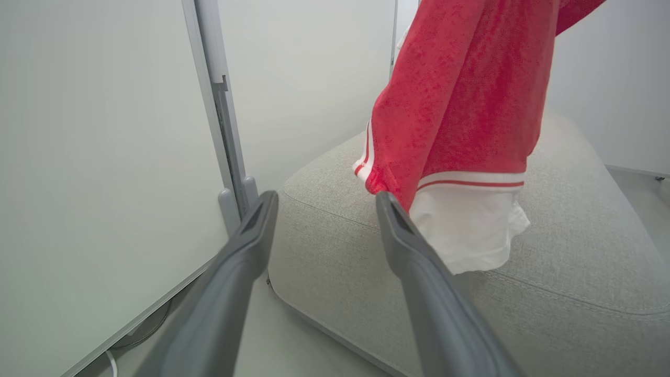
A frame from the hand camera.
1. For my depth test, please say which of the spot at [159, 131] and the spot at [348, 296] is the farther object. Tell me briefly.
The spot at [159, 131].
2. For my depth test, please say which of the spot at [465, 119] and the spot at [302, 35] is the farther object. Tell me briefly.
The spot at [302, 35].
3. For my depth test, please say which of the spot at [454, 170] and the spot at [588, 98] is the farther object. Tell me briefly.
The spot at [588, 98].
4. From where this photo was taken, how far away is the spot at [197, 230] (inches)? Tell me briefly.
23.3 in or so.
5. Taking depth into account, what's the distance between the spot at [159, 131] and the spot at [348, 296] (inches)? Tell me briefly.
Estimated: 17.7 in.
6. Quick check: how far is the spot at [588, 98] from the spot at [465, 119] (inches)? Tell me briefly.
It's about 45.4 in.
